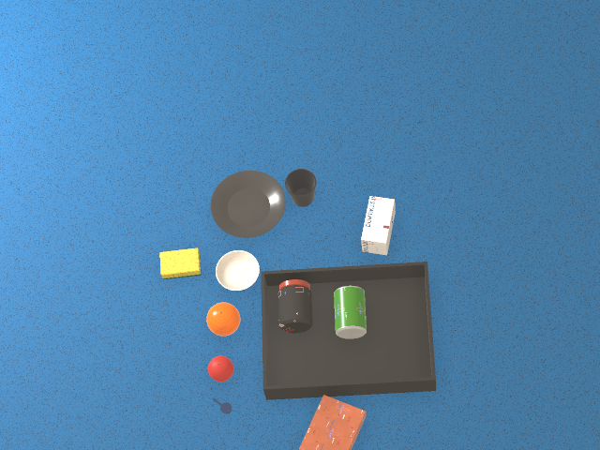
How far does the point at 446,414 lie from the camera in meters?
3.604

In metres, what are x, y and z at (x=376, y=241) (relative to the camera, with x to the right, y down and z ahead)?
(0.184, 0.040, 3.733)

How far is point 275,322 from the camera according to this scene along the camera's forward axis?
373.6 cm

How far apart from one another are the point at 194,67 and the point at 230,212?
1.449 feet

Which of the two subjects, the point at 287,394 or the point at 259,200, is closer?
the point at 287,394

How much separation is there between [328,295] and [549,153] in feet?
2.199

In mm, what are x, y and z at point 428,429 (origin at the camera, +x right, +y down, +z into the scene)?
(299, 476, 3592)

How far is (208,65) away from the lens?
13.358 ft

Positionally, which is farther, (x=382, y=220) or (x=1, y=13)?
(x=1, y=13)

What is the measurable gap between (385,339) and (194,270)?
1.636ft

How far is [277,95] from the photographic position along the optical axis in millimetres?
4015

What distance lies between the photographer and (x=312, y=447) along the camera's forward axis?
3562 millimetres

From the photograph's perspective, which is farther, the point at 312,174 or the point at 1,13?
the point at 1,13

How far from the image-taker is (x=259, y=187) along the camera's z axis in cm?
389.5

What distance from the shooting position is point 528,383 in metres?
3.621

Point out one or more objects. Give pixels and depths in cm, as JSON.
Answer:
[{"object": "bowl", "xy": [237, 270], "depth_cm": 380.3}, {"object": "cup", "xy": [301, 187], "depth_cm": 388.4}]

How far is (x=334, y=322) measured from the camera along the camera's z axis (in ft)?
12.216

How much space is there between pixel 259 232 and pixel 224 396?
0.427 metres
